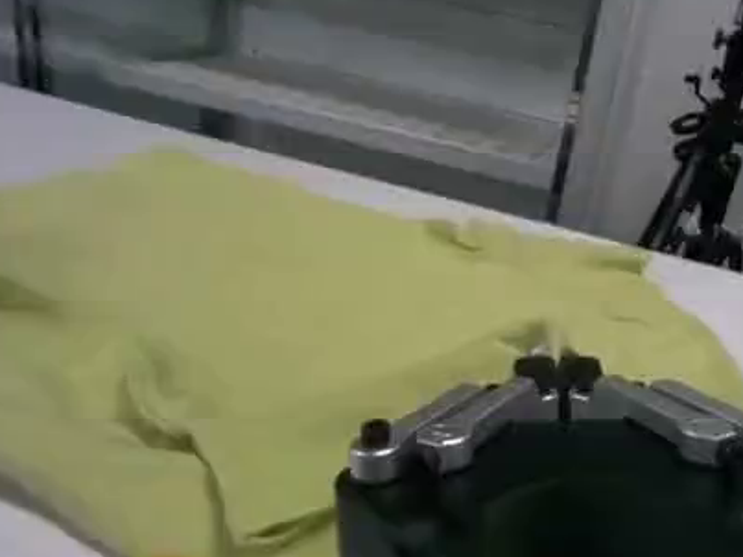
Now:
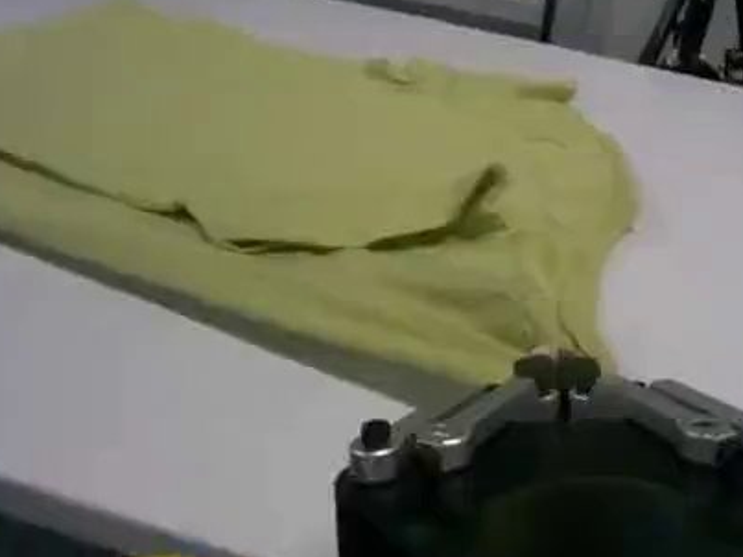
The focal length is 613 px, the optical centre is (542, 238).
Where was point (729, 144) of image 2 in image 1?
out of view
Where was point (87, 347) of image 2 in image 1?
out of view
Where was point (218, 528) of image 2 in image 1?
out of view
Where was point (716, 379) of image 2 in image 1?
out of view
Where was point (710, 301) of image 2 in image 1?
out of view
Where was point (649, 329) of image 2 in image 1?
out of view
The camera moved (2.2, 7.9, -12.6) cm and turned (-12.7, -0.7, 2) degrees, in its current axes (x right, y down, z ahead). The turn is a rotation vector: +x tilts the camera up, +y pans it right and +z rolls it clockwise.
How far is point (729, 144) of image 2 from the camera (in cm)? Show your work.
Same point in image 1: out of view, so can't triangulate
Depth ≈ 51.9 cm
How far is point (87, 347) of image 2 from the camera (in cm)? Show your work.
Same point in image 1: out of view, so can't triangulate
Depth ≈ 24.0 cm
